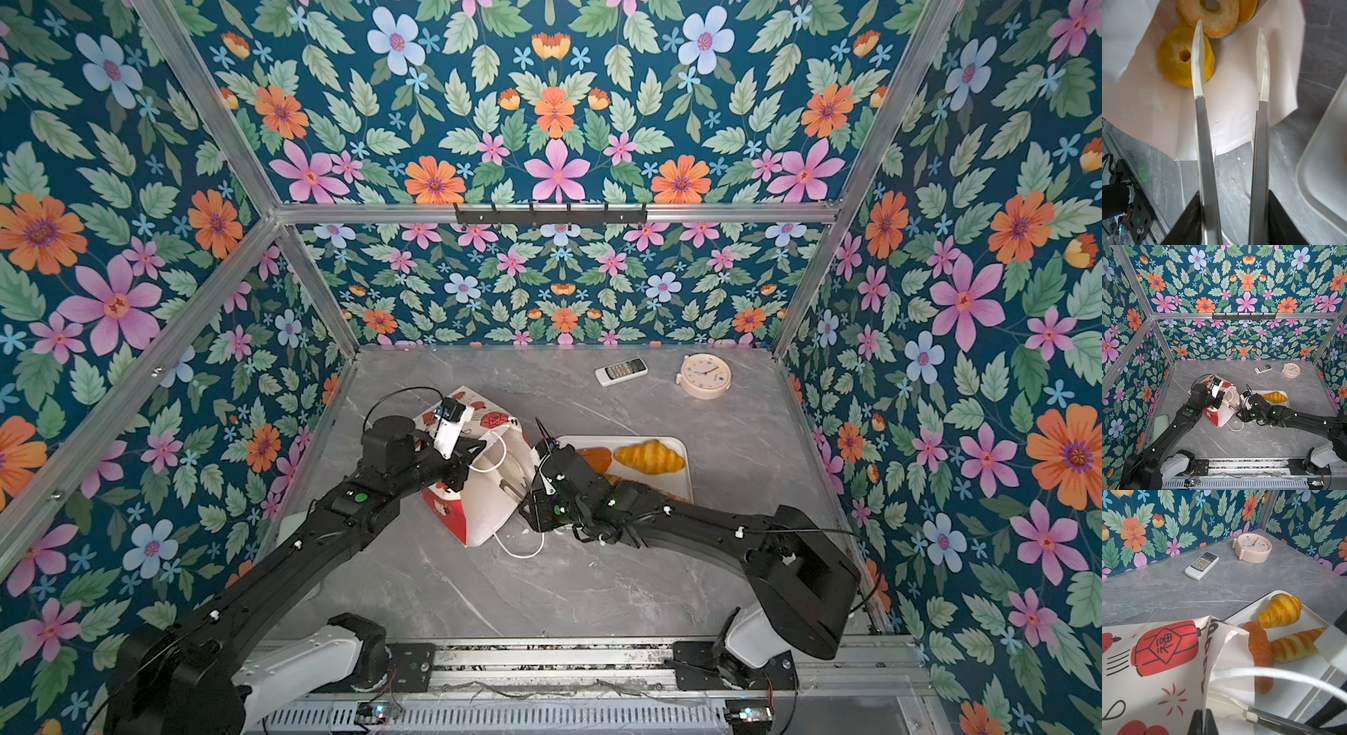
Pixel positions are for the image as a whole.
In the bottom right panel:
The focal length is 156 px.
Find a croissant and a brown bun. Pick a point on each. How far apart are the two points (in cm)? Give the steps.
Croissant: pixel (1279, 612), depth ≈ 36.0 cm
Brown bun: pixel (1258, 652), depth ≈ 29.3 cm
Difference across the image ≈ 10.7 cm
Depth difference = 36.0 − 29.3 = 6.7 cm
Distance = √(difference across the image² + depth difference²) = √(10.7² + 6.7²) = 12.6 cm
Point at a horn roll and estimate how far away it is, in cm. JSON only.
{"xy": [1293, 646], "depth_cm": 32.2}
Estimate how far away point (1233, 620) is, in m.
0.381
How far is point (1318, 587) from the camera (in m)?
0.502
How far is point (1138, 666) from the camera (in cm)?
13.6
